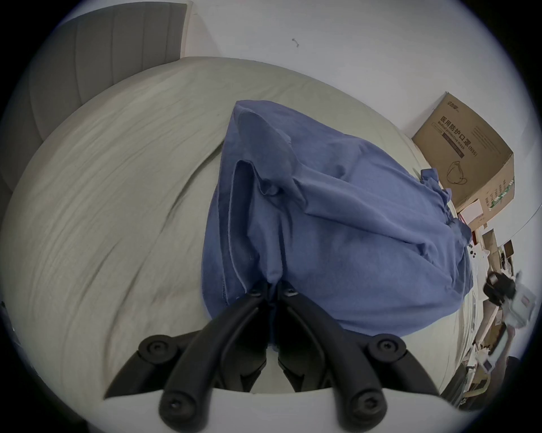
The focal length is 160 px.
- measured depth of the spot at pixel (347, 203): 13.0 centimetres
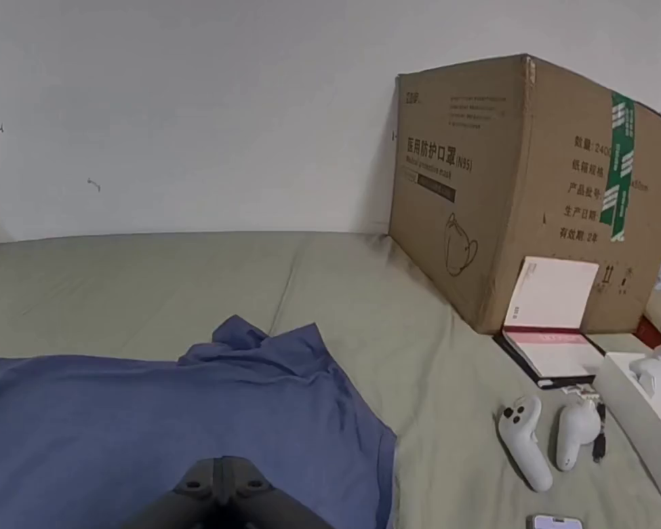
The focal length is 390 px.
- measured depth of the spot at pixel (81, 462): 30.9 centimetres
